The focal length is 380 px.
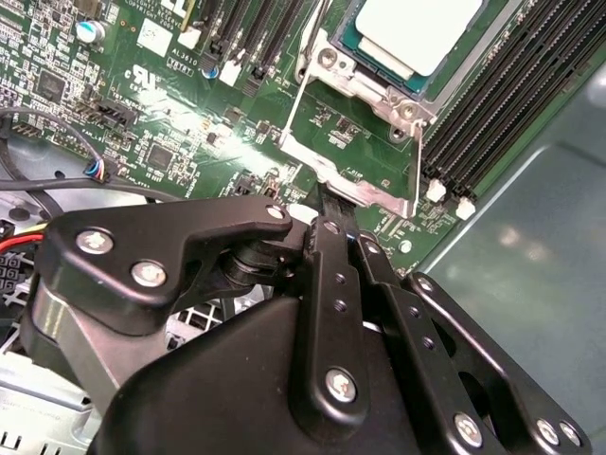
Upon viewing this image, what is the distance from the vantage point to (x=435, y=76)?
174 millimetres

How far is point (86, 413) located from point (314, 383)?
0.16m

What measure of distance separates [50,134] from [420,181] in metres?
0.19

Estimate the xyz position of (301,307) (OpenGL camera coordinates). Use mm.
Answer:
(0, -19, -87)

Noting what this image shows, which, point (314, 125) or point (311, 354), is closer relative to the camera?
point (311, 354)

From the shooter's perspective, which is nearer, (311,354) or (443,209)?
(311,354)

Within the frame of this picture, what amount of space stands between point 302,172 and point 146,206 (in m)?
0.12

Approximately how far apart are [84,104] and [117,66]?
0.088ft

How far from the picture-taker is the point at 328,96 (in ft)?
0.60

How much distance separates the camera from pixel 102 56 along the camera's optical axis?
0.564 feet

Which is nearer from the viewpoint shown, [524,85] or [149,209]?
[149,209]

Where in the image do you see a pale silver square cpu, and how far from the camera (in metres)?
(417, 32), 0.161 metres

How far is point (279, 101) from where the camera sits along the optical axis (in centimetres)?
18.3

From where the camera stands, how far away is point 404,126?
7.32 inches

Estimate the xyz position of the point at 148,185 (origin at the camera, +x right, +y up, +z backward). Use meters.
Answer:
(-0.084, 0.022, -0.204)

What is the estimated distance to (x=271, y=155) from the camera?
0.20 metres

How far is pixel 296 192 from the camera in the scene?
20.8 cm

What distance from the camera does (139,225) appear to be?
0.08 m
